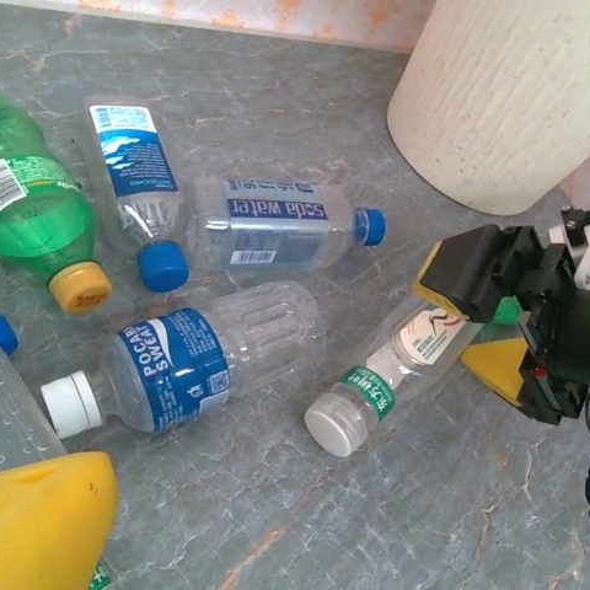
Question: How wide is the Pocari bottle at (173,365), for grasping purposes? (in metres) Just the number.
Answer: 0.057

Question: Length of the Pocari bottle at (173,365) (longest side)? (in metres) Just the number.
Answer: 0.155

Question: Roughly how far is the Pocari bottle at (173,365) from the green bottle at (23,199) in the actual scene? (in metres) Just the number.
Answer: 0.133

